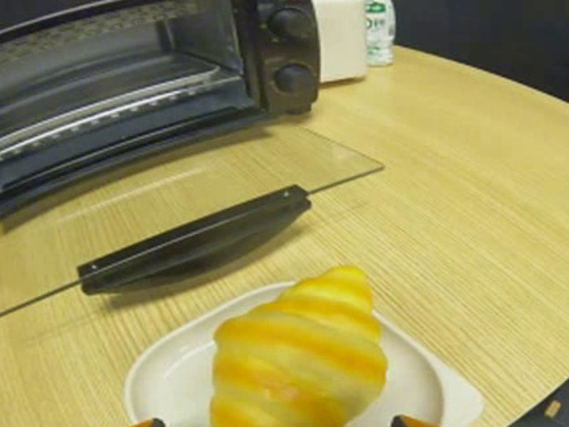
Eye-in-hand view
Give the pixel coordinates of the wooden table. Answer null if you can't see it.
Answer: (x=507, y=224)
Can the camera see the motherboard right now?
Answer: No
